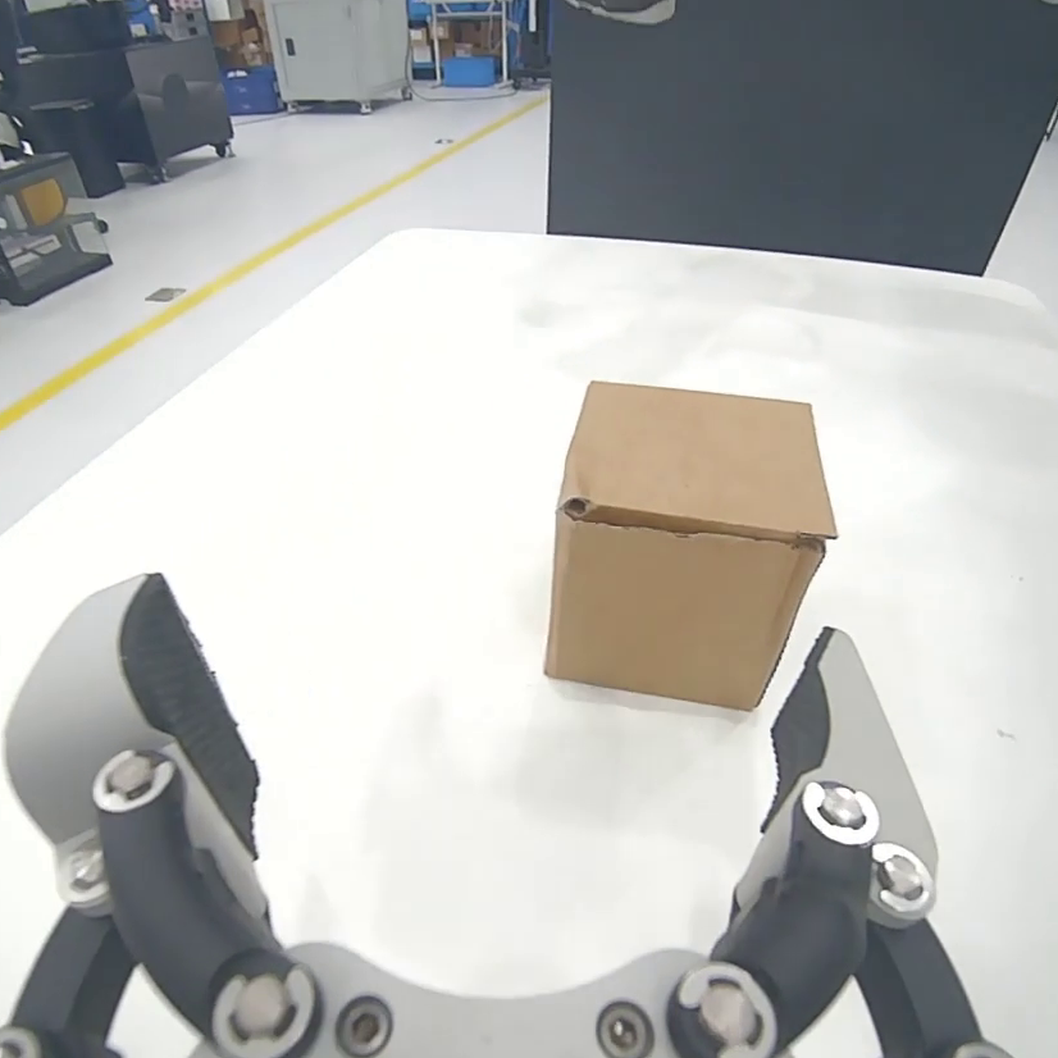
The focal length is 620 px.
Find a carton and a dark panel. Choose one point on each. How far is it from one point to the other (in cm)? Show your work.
Carton: at (685, 547), depth: about 18.5 cm
Dark panel: at (797, 112), depth: about 87.3 cm
Offset in the image plane: about 82.2 cm
Depth offset = 87.3 - 18.5 = 68.8 cm
Straight-line distance = sqrt(offset in the image plane^2 + depth offset^2) = sqrt(82.2^2 + 68.8^2) = 107.2 cm
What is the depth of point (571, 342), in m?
0.441
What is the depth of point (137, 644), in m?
0.089
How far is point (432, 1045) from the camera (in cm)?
5.7
